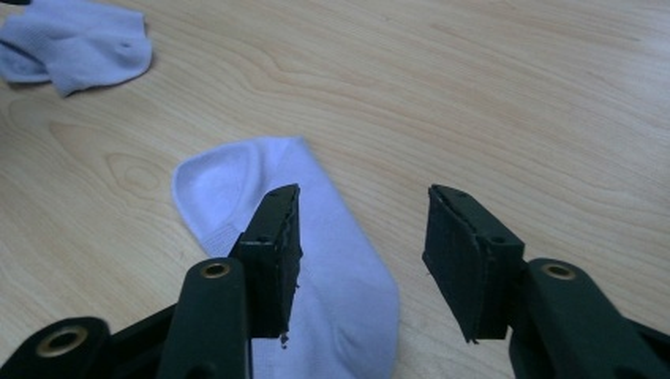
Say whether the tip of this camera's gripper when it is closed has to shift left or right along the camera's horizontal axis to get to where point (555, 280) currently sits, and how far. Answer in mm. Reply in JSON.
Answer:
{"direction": "right", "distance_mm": 33}

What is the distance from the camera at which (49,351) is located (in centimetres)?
5.2

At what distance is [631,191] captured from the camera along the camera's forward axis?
0.182 m

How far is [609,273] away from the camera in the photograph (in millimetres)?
159

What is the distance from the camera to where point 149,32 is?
278mm

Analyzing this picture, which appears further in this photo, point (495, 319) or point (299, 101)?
point (299, 101)

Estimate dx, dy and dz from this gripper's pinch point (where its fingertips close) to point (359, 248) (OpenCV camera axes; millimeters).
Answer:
(3, 22, 53)

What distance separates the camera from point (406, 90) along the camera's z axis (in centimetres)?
23.0

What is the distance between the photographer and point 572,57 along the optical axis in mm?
244

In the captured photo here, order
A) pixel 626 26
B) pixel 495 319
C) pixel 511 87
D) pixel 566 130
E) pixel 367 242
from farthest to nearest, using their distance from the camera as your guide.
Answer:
pixel 626 26, pixel 511 87, pixel 566 130, pixel 367 242, pixel 495 319

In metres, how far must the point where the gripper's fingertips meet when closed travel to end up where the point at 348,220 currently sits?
0.063

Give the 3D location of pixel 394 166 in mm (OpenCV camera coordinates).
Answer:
(34, -13, 196)

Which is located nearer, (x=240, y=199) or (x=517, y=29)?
(x=240, y=199)

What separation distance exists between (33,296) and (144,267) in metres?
0.051

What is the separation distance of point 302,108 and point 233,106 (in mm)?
46

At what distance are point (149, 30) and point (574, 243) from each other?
0.331 metres

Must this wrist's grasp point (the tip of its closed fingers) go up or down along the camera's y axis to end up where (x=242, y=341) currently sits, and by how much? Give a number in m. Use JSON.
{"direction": "down", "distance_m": 0.016}

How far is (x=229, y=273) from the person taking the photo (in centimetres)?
6.7

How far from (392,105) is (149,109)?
162 mm

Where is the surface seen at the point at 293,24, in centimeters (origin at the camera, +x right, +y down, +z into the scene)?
(-3.3, -13.3, 27.7)

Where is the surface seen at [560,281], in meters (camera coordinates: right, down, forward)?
(0.042, 0.017, 0.064)

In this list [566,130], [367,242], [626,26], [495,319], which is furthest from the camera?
[626,26]

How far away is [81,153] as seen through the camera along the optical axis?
0.688ft

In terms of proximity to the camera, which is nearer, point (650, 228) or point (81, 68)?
point (650, 228)

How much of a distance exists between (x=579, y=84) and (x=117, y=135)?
304 mm

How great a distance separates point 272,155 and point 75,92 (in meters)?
0.162

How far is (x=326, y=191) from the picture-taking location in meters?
0.182
